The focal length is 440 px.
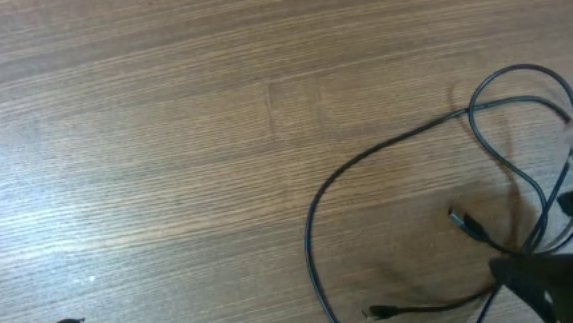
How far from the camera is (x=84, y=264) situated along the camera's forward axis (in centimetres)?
29.6

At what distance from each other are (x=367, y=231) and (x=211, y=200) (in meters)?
0.115

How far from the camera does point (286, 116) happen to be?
0.322m

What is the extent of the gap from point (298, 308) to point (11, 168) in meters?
0.222

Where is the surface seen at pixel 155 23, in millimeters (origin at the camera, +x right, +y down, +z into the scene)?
(-95, -101, 328)

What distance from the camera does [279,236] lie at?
0.307 m

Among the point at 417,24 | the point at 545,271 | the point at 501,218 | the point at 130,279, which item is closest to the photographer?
the point at 545,271

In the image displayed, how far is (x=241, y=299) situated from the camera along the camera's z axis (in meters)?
0.298

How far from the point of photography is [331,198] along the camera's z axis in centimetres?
31.4

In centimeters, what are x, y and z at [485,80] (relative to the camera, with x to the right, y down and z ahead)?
(15.5, -6.3, 33.7)

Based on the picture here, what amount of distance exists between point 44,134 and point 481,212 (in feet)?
1.055

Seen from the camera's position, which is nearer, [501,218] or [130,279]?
[130,279]

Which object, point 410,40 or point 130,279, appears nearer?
point 130,279

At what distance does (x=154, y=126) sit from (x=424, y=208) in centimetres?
20.5

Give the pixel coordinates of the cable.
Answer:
(307, 239)

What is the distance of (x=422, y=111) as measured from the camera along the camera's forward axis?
0.329 m

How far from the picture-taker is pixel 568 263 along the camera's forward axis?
209 millimetres

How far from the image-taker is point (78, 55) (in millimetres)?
320
